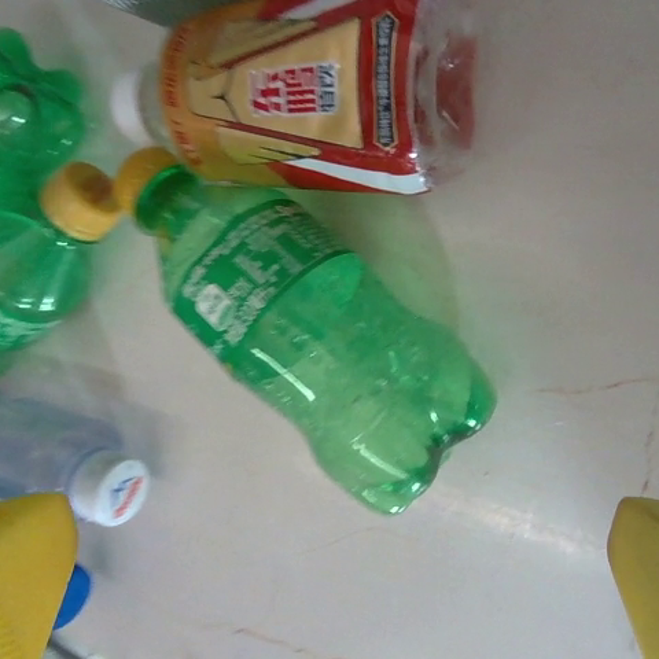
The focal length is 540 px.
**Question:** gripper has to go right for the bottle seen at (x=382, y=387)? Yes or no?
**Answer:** Yes

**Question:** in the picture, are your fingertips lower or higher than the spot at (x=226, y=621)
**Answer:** Higher

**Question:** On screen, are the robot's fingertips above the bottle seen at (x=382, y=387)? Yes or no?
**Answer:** No

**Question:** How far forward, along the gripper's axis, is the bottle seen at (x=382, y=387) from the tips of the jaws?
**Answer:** About 6.9 cm

